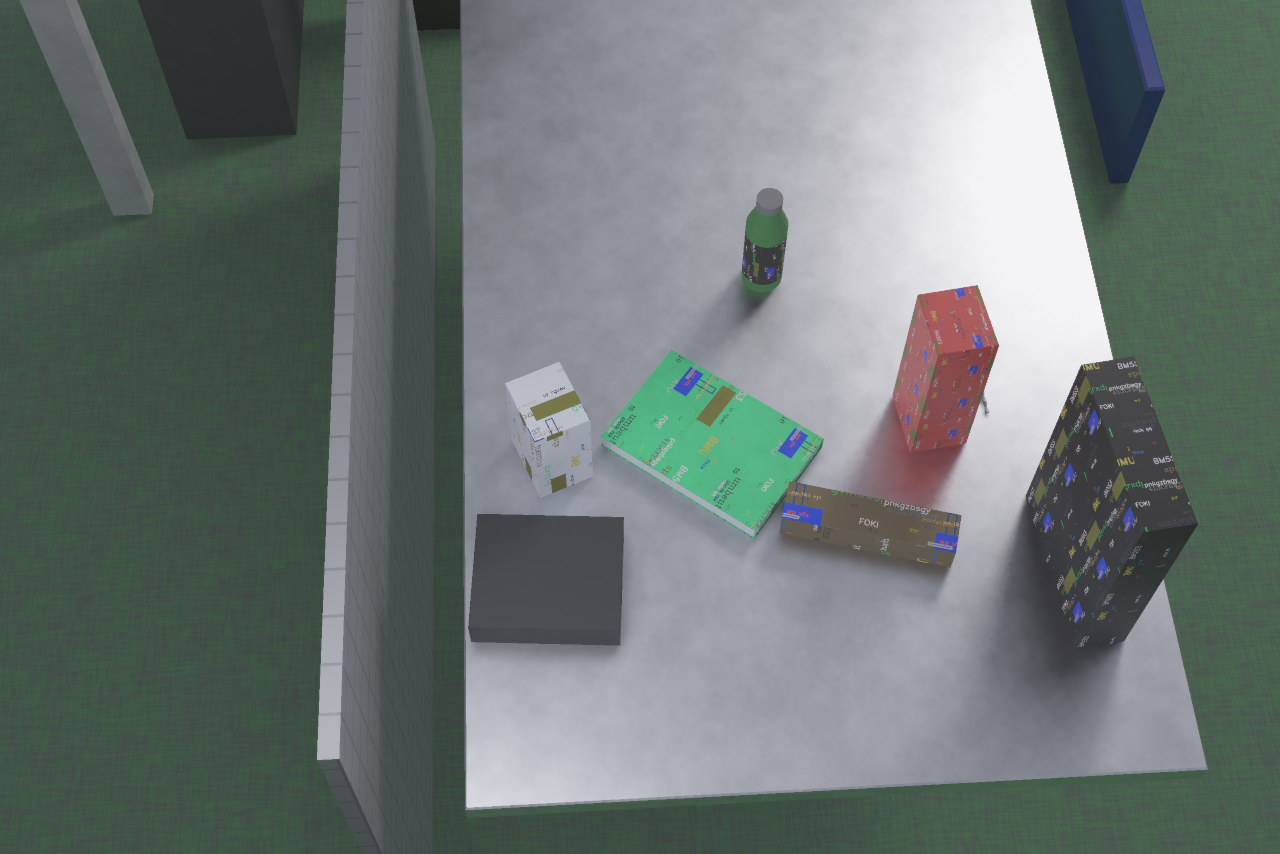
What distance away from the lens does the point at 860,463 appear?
1.920m

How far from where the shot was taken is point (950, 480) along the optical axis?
191.0cm

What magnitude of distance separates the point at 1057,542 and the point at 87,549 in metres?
1.456

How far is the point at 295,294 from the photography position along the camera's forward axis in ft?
9.071

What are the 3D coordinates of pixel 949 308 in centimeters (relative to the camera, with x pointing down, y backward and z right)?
(-12.3, -177.7, 32.2)

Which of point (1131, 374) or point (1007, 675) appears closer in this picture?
point (1131, 374)

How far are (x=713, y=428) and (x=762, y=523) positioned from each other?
0.124m

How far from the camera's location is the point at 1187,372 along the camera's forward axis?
2693 millimetres

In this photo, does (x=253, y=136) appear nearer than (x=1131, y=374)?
No

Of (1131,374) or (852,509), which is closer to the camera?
(1131,374)

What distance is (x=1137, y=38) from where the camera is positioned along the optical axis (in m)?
2.723

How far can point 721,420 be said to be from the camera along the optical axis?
1.924 meters

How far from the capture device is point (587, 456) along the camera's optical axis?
1.866m

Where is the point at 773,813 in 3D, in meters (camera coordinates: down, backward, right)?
(0.529, -2.337, 0.183)

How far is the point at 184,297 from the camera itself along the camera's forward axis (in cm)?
276.2

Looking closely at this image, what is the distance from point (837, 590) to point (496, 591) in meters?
0.367

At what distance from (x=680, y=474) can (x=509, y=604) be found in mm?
246
